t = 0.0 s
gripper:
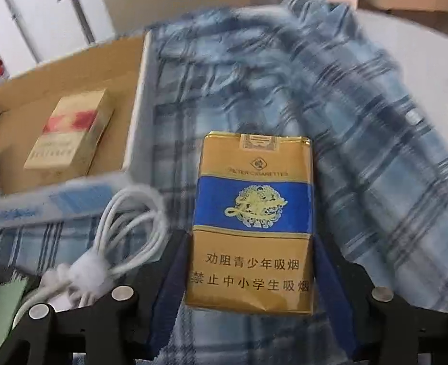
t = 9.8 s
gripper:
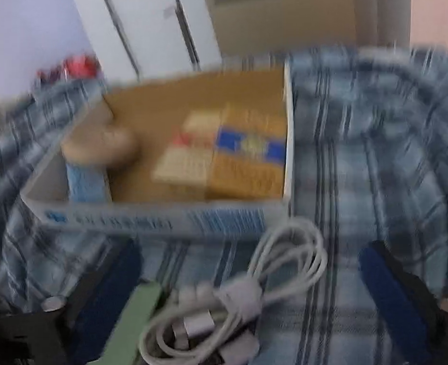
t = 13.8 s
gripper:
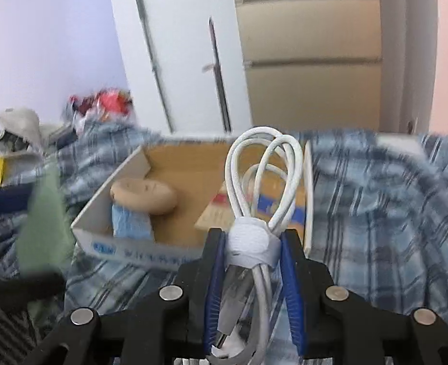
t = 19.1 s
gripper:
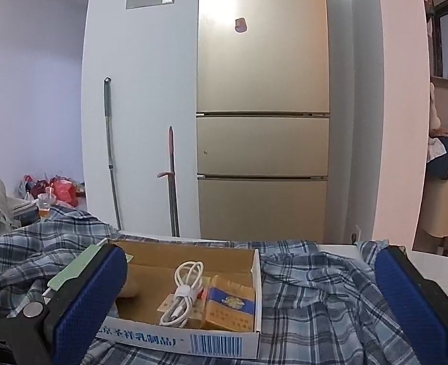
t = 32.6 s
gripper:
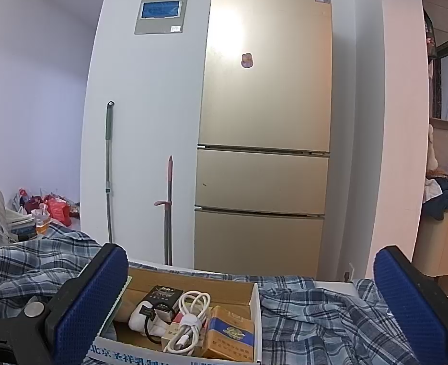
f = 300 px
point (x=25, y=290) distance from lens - 31.9cm
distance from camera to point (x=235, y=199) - 116.5cm
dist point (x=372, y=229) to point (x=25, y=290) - 127.7cm
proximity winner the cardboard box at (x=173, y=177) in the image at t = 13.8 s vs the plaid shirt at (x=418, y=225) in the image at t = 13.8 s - The plaid shirt
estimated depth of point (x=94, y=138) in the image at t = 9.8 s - 28.0cm
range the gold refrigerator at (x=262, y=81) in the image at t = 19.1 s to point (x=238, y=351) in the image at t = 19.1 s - 99.0cm
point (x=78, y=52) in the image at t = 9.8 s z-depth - 290.1cm
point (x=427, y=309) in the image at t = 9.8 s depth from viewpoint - 6.3cm
